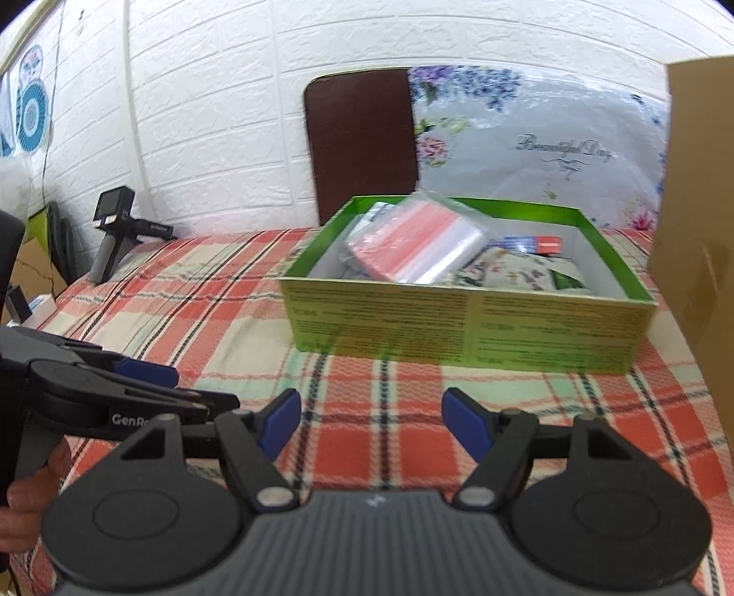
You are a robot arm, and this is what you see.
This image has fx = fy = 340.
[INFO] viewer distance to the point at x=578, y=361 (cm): 21.9
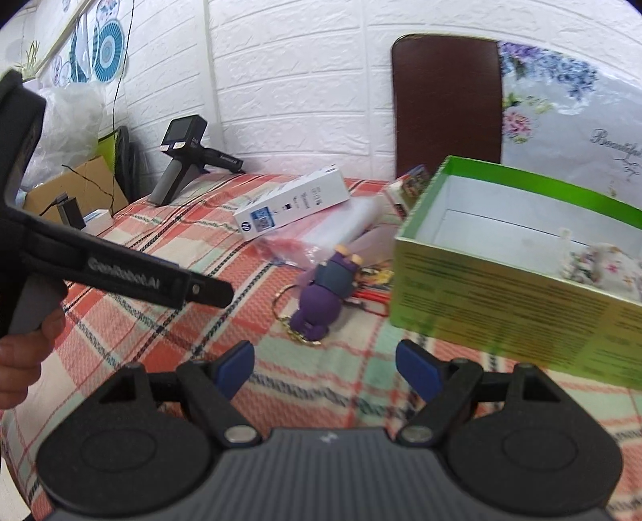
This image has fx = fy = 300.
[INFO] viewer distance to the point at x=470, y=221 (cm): 30.9
